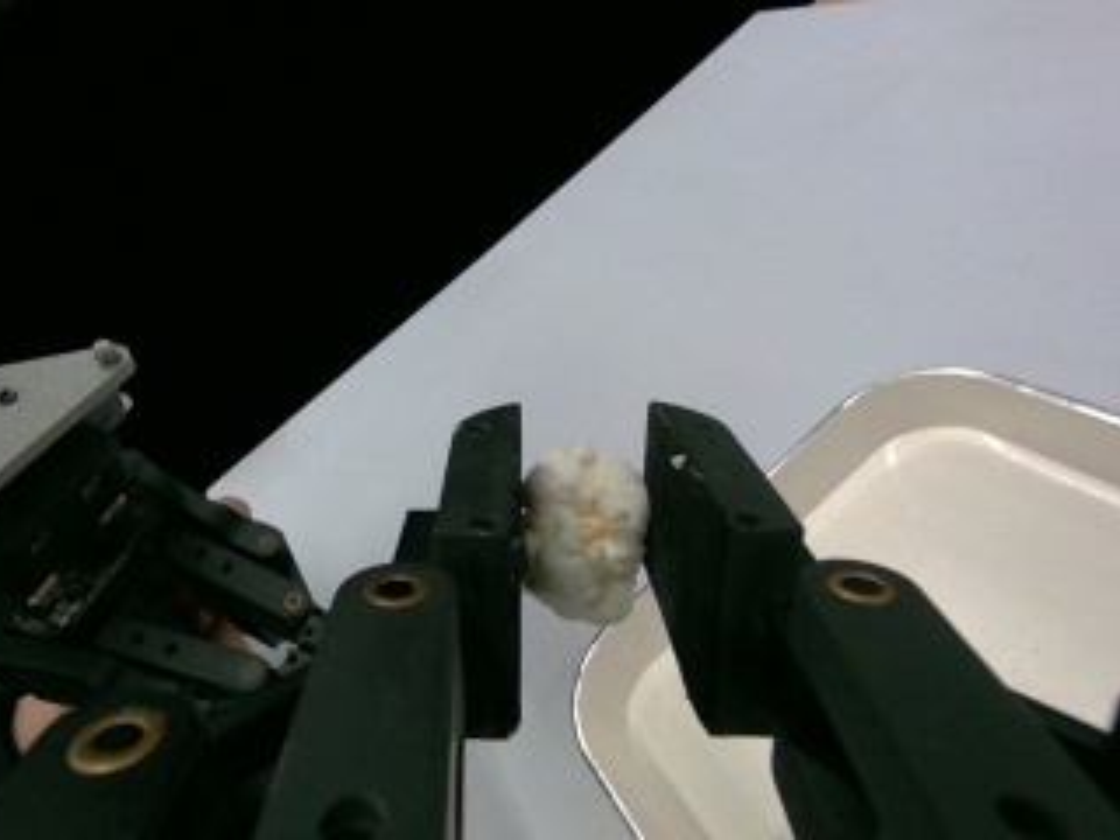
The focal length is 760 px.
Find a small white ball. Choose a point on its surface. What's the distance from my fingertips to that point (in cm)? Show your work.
Where the fingertips would meet: at (580, 463), depth: about 11.2 cm
Small white ball: at (586, 530), depth: about 8.8 cm
Ahead = object depth - fingertip depth = 8.8 - 11.2 = -2.4 cm
Right of the fingertips: about -0.1 cm
Down from the fingertips: about 0.6 cm
Straight-line distance = sqrt(ahead^2 + right^2 + down^2) = sqrt((-2.4)^2 + (-0.1)^2 + 0.6^2) = 2.5 cm
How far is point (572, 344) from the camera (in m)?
0.38
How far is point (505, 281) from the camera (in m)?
0.47
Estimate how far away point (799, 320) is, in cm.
29.2
